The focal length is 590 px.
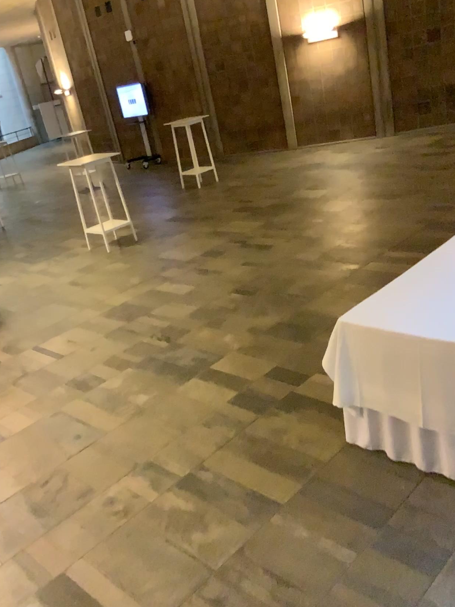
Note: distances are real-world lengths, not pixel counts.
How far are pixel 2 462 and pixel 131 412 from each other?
2.72ft

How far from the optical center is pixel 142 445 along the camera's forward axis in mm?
3479

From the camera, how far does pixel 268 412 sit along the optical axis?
140 inches

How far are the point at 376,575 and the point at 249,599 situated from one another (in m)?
0.51

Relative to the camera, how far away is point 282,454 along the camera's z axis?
10.3 feet

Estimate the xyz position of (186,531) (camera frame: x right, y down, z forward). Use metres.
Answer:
(-0.19, 1.07, 2.74)

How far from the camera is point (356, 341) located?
275 centimetres

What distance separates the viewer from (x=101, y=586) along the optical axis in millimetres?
2537

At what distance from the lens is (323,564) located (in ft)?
7.88

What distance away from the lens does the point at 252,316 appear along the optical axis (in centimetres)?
487

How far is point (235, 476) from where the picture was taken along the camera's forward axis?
305 centimetres

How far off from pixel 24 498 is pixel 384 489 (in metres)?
1.92

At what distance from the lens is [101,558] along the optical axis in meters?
2.69

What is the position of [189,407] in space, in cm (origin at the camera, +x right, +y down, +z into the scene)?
(-25, 67, 379)

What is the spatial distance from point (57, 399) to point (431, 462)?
2653 mm

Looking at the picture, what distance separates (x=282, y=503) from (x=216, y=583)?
1.69 ft

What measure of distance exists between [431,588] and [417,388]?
2.70 feet

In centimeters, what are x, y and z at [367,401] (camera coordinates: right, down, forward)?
(69, 48, 286)
